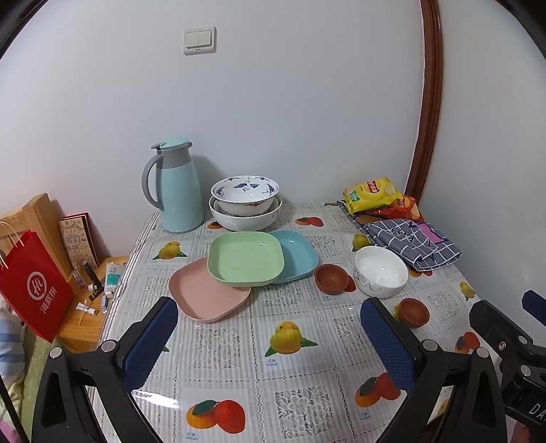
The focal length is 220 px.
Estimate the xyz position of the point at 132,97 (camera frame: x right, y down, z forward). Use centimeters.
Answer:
(-40.3, -37.1, 46.6)

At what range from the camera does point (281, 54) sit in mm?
493

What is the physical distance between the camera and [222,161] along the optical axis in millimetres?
633

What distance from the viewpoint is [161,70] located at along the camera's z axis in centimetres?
44.9

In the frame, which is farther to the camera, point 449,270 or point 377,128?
point 377,128

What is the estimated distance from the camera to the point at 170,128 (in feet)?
1.801

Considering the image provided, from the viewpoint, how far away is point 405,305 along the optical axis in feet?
1.171

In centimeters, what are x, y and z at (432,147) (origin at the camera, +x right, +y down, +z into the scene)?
(62.1, -29.9, 65.7)

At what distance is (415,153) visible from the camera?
724 millimetres

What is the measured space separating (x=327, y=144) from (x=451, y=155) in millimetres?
475

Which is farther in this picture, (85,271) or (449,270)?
(85,271)

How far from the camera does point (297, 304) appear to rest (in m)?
0.388

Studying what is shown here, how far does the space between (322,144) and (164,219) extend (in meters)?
0.522

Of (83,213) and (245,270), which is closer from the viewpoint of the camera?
(245,270)

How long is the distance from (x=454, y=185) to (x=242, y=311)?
79.0 cm

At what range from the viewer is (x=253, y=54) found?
0.480 meters

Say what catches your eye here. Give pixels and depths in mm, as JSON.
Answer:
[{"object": "pale-blue jug", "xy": [177, 188], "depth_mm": 505}, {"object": "glossy fruit-print tablecloth", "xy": [291, 381], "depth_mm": 260}]

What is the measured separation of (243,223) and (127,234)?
493 mm
